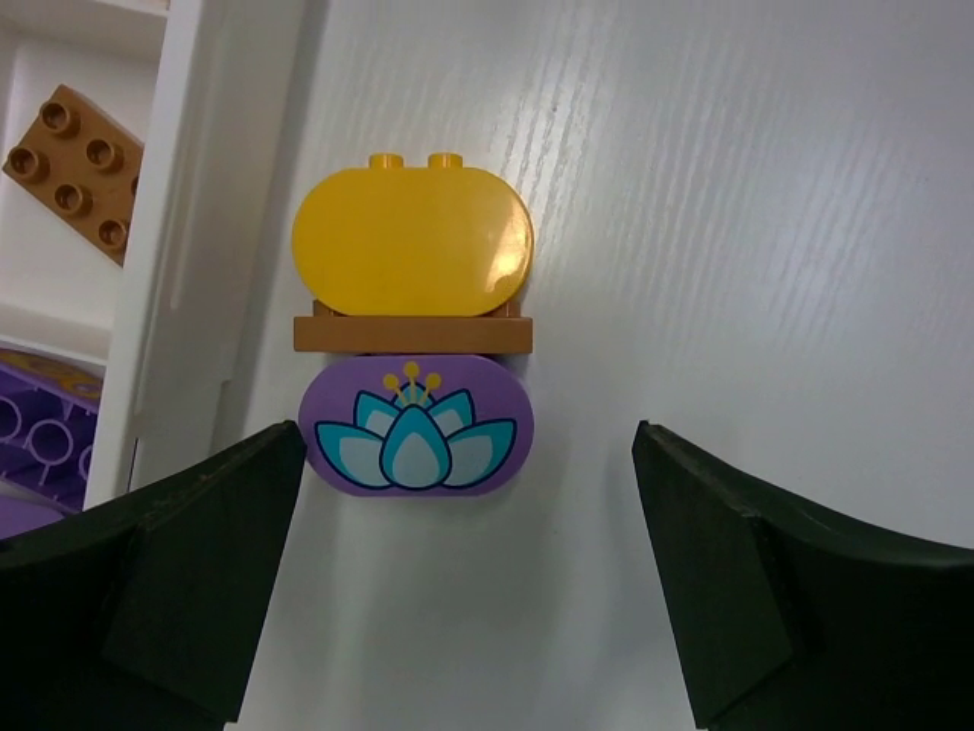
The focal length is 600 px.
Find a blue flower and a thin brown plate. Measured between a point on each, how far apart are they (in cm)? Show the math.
Blue flower: at (408, 427), depth ≈ 15.8 cm
Thin brown plate: at (414, 331), depth ≈ 15.6 cm
Offset across the image ≈ 2.5 cm
Depth offset = 15.8 - 15.6 = 0.2 cm
Distance = √(offset across the image² + depth offset²) = √(2.5² + 0.2²) = 2.5 cm
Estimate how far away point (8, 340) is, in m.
0.15
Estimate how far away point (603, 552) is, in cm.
18.9
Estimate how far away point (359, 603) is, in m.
0.19
